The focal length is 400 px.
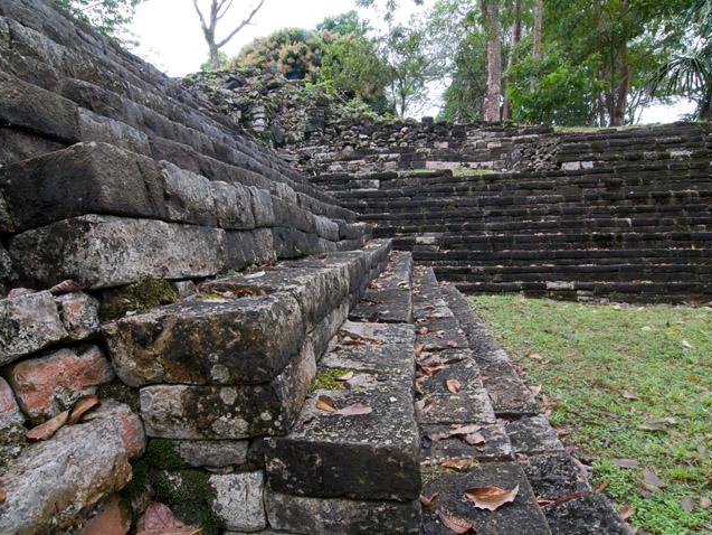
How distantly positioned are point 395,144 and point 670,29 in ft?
51.4

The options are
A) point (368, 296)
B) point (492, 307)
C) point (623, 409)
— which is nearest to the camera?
point (623, 409)

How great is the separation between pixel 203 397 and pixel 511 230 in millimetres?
7618

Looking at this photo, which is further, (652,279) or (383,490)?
(652,279)

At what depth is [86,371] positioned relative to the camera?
1191mm

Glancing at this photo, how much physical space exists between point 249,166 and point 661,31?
83.0ft

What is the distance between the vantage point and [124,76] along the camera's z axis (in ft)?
10.2

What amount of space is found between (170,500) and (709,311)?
7.11 m

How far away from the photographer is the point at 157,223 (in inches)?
58.3

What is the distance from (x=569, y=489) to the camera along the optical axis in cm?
166

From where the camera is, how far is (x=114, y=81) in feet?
8.12

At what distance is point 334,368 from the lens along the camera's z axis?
5.75ft

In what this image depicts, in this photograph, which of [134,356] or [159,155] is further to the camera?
[159,155]

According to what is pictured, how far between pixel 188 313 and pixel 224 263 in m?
0.75

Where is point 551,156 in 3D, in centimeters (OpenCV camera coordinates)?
(472, -269, 967)

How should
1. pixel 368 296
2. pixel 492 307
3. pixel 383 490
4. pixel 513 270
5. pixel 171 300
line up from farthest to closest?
pixel 513 270 > pixel 492 307 > pixel 368 296 > pixel 171 300 > pixel 383 490

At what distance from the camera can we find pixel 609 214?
7885 millimetres

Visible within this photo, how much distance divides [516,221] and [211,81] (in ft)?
36.0

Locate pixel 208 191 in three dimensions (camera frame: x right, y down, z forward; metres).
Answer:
(-0.71, -0.36, 1.89)

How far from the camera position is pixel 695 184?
325 inches

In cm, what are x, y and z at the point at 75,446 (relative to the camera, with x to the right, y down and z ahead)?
(-73, 46, 102)

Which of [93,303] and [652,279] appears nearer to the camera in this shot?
[93,303]

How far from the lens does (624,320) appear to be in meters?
5.06
